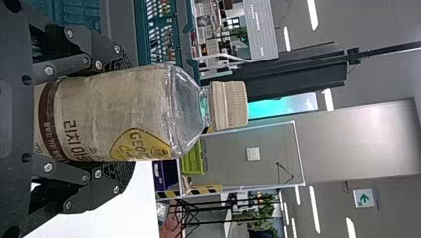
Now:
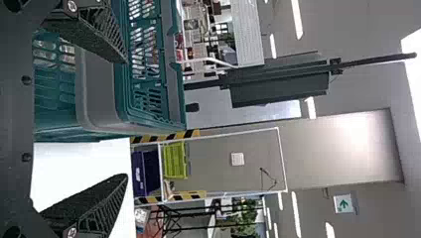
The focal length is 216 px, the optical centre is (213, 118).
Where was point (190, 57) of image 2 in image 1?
[203, 53]
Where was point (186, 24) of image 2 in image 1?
[198, 20]
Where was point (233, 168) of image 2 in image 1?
[249, 162]
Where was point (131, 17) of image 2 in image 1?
[149, 16]
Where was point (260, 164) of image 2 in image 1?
[276, 158]
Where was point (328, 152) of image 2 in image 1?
[346, 145]
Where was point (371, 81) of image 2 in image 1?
[393, 71]
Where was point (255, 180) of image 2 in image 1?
[272, 175]
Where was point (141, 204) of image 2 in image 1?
[160, 199]
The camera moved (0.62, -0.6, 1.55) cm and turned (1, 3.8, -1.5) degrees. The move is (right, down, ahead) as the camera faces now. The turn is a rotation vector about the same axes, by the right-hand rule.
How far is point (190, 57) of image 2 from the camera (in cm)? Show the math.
Match in image 1: (203, 53)
Lens distortion: small
Corrected for the turn = (203, 53) rotated by (-1, -3.8, 1.5) degrees = (190, 56)
Parallax in y = 56 - 57 = -1 px, too small to triangulate
Estimated depth ≈ 145.6 cm
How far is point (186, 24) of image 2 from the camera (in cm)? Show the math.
Match in image 1: (198, 20)
Lens distortion: small
Corrected for the turn = (198, 20) rotated by (-1, -3.8, 1.5) degrees = (186, 23)
Parallax in y = 23 - 24 = -1 px, too small to triangulate
Estimated depth ≈ 143.2 cm
